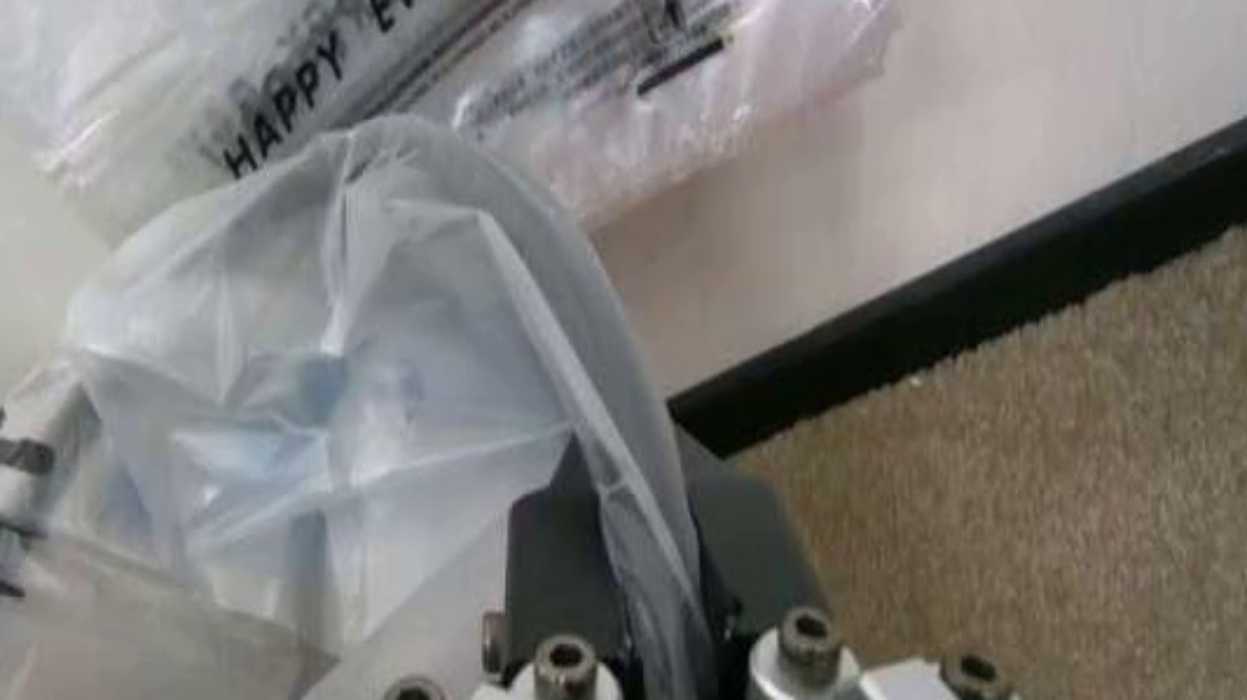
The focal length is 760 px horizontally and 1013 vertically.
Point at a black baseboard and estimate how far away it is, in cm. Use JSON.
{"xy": [1234, 176], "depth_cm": 35.3}
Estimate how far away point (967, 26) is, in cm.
33.2
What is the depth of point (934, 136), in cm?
36.5
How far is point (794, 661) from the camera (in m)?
0.089
